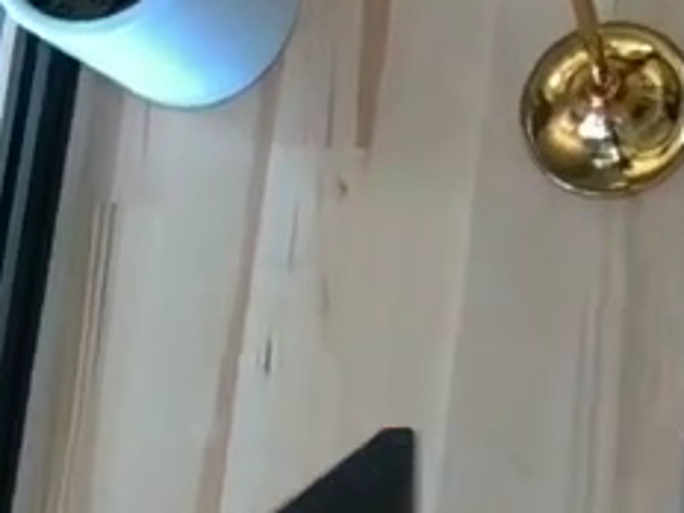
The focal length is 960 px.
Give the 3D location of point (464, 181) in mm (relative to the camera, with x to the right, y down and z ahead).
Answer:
(49, -29, 376)

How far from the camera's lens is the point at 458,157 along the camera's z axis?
1.241ft

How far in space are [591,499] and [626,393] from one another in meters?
0.041

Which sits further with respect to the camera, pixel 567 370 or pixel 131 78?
pixel 131 78

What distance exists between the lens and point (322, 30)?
410 millimetres

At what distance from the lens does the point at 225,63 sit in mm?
395

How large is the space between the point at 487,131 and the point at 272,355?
12.4 centimetres

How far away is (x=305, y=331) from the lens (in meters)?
0.388

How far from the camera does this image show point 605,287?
1.141 ft

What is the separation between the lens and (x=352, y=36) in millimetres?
405

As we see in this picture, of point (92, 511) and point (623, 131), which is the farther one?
point (92, 511)

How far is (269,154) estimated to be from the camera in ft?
1.338

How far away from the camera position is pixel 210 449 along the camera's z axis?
15.48 inches

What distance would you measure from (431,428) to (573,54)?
15.2 cm

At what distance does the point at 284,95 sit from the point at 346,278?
3.29 inches

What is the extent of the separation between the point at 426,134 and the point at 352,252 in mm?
55

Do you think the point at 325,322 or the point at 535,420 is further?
the point at 325,322

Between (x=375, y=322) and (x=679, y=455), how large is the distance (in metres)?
0.127

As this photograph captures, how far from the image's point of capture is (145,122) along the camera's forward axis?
43.2 centimetres

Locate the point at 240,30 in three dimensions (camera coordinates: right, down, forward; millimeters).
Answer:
(-38, -87, 387)

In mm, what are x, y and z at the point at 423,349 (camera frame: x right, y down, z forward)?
(32, 36, 369)
